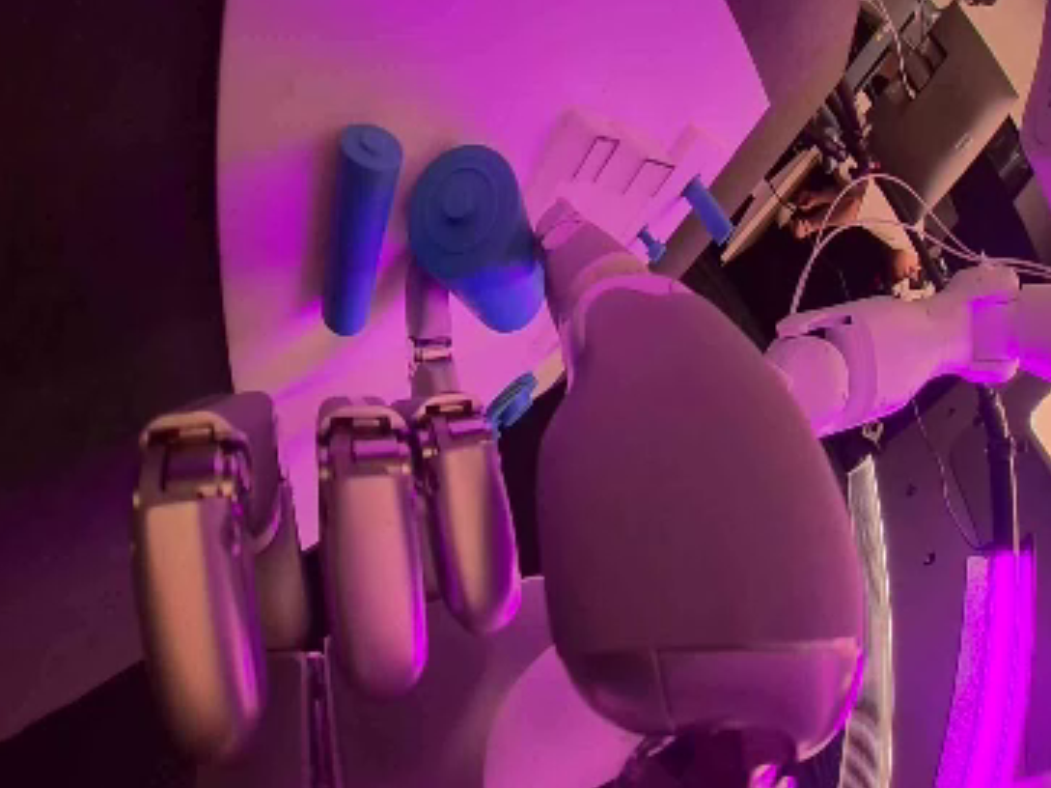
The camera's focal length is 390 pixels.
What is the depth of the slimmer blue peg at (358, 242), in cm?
9.1
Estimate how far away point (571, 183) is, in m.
0.143
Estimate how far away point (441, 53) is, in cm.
8.2
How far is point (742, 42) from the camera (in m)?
0.171
